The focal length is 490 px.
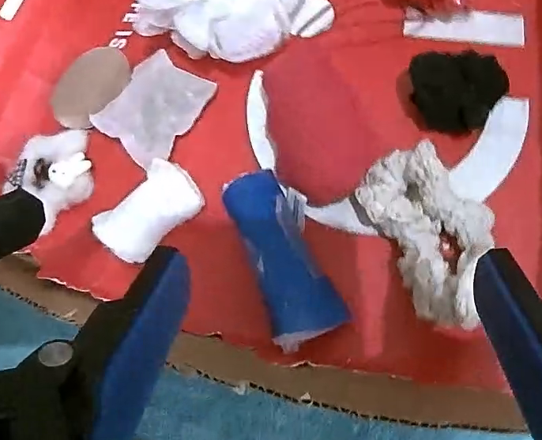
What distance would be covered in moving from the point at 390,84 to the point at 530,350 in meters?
0.173

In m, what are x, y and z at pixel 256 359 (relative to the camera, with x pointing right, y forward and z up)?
(-0.006, 0.179, -0.053)

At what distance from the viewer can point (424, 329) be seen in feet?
0.594

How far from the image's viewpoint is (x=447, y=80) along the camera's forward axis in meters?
0.187

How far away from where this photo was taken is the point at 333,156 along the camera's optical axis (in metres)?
0.190

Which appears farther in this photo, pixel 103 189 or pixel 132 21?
pixel 132 21

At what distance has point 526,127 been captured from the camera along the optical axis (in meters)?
0.198

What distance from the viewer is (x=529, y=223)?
0.602 feet

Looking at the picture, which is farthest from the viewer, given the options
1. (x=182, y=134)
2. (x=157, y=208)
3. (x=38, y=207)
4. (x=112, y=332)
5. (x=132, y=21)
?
(x=132, y=21)

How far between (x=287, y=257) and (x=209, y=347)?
47 mm

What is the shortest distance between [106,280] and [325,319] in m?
0.103

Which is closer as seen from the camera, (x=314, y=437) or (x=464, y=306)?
(x=464, y=306)

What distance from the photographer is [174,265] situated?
0.108 meters

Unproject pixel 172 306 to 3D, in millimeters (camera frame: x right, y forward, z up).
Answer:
(-22, 107, -20)

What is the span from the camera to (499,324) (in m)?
0.093

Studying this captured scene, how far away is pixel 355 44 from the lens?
0.238 meters

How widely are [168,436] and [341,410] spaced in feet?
0.306

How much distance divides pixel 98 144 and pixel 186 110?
0.060 metres

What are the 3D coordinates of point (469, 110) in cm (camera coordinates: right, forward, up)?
(8.2, 18.6, 4.4)

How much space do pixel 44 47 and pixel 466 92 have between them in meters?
0.254

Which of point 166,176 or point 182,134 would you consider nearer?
point 166,176

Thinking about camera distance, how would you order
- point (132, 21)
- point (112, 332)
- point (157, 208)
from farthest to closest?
point (132, 21), point (157, 208), point (112, 332)

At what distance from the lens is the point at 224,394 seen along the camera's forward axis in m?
0.199
